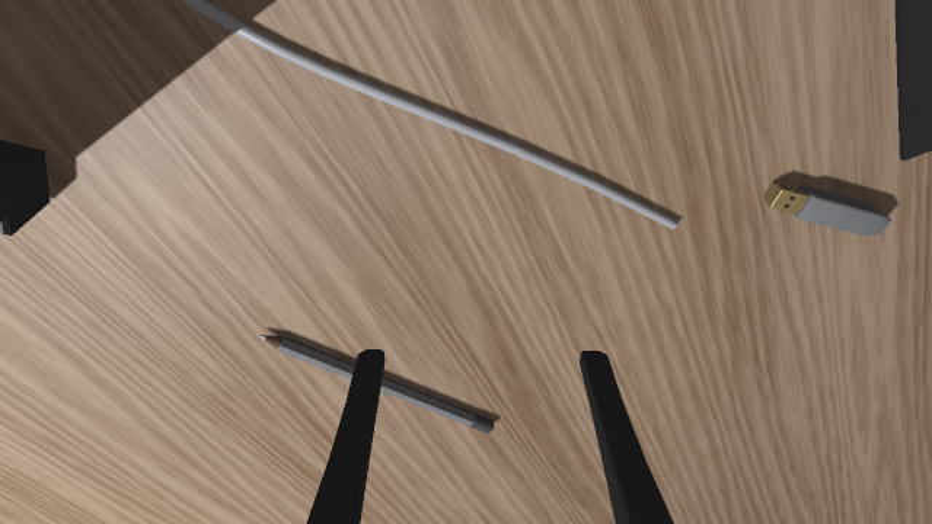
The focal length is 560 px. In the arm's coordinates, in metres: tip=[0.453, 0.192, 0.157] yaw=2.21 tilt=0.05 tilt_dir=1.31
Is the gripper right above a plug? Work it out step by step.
Plug: at (827, 208)
Going straight down, the gripper lands at: (465, 137)
Gap right in the image ≈ 0.135 m
Gap up in the image ≈ -0.024 m
Image right, in the arm's axes = (cos(yaw), sin(yaw)) = (cos(2.21), sin(2.21)) = (-0.597, 0.803)
Image up, in the arm's axes = (-sin(yaw), cos(yaw)) = (-0.803, -0.597)
Move = gap right × image right + gap up × image up = 0.135 × (-0.597, 0.803) + (-0.024) × (-0.803, -0.597) = (-0.061, 0.123) m
New position = tip + move = (0.453, 0.192) + (-0.061, 0.123) = (0.392, 0.315) m
Distance to move = √((-0.061)² + 0.123²) = 0.137 m
Lined up (within 0.02 m)? 0.137 ≥ 0.02, so no
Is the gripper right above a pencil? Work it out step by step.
Pencil: at (388, 383)
Going straight down, the gripper lands at: (465, 137)
Gap right in the image ≈ -0.036 m
Gap up in the image ≈ -0.120 m
Image right, in the arm's axes = (cos(yaw), sin(yaw)) = (cos(2.21), sin(2.21)) = (-0.597, 0.803)
Image up, in the arm's axes = (-sin(yaw), cos(yaw)) = (-0.803, -0.597)
Move = gap right × image right + gap up × image up = -0.036 × (-0.597, 0.803) + (-0.120) × (-0.803, -0.597) = (0.118, 0.043) m
New position = tip + move = (0.453, 0.192) + (0.118, 0.043) = (0.571, 0.235) m
Distance to move = √(0.118² + 0.043²) = 0.126 m
Lined up (within 0.02 m)? 0.126 ≥ 0.02, so no
